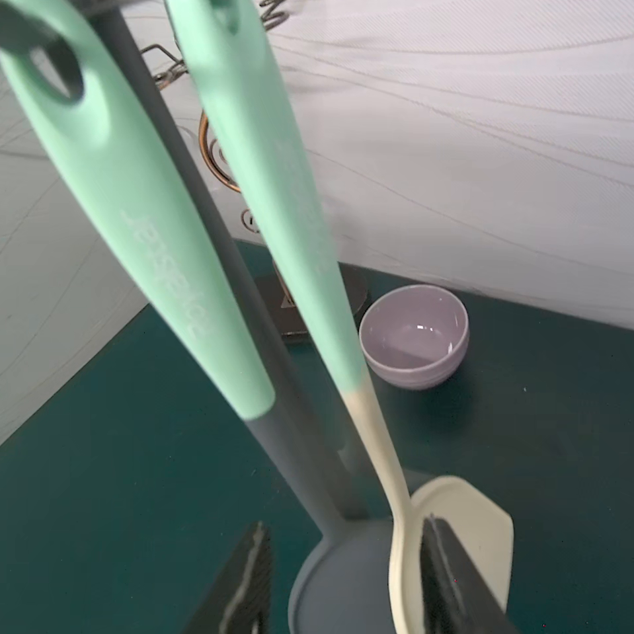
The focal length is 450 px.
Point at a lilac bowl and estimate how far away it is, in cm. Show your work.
Pixel: (414, 328)
Endpoints: (413, 285), (413, 389)
Span in pixels = 389 - 285 = 104 px
Actual span ≈ 12.0 cm
Depth = focal length × actual span / span in pixels = 450 × 12.0 / 104 = 51.9 cm
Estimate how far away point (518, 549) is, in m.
0.361
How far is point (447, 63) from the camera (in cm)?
43.6
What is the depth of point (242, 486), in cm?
46.4
